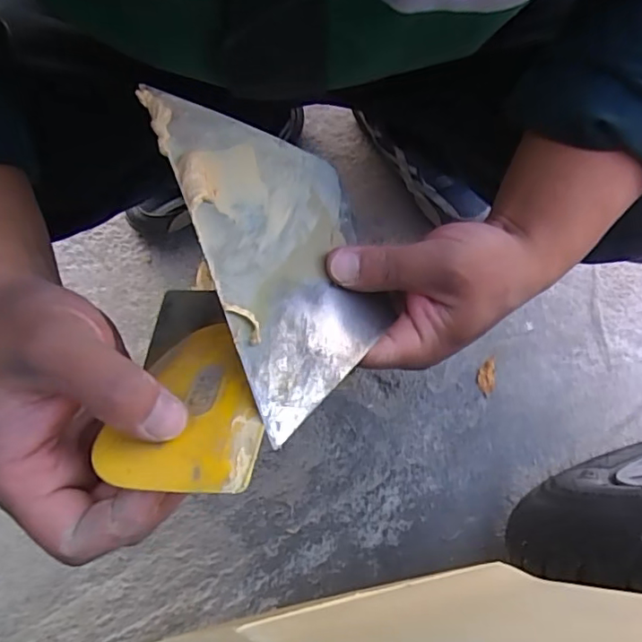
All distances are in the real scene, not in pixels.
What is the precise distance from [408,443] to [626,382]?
27.2cm

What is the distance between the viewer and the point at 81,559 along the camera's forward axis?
0.21 m

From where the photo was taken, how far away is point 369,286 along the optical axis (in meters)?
0.28

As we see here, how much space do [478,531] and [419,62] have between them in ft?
1.59

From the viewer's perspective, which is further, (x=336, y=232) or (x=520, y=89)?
(x=520, y=89)

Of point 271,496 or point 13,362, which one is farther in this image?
point 271,496

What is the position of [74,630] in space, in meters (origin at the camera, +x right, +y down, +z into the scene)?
(-0.261, 0.328, 0.579)

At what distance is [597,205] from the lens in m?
0.31

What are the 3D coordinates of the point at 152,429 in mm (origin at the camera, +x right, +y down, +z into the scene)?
(-66, 43, 215)

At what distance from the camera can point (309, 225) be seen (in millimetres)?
291

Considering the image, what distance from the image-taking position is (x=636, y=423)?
635 millimetres

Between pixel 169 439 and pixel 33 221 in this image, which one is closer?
pixel 169 439

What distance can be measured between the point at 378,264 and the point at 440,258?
32 mm

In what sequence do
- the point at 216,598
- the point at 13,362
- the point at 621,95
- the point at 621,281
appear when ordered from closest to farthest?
the point at 13,362, the point at 621,95, the point at 216,598, the point at 621,281

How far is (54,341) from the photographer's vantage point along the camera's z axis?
0.674ft

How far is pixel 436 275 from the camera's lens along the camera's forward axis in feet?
0.92

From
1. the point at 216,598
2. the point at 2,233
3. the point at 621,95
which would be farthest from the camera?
the point at 216,598

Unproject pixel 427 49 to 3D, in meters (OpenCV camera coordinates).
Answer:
(0.058, -0.149, 0.300)

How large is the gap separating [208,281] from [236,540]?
1.014 feet

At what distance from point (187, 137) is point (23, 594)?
0.56m

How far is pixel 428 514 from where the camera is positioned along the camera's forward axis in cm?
60.4

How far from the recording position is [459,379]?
65.5 centimetres

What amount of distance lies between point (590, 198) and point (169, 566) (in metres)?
0.55
